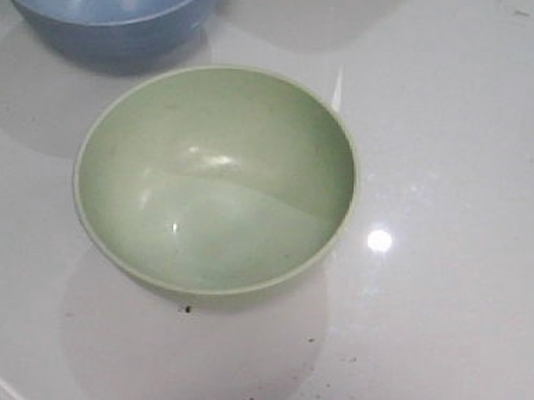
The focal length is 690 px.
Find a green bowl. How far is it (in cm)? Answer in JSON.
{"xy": [217, 172], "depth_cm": 37.9}
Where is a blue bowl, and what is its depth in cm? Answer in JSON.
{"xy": [92, 10], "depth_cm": 45.8}
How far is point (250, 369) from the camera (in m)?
0.34
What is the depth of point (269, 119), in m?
0.36
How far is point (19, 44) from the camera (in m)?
0.44
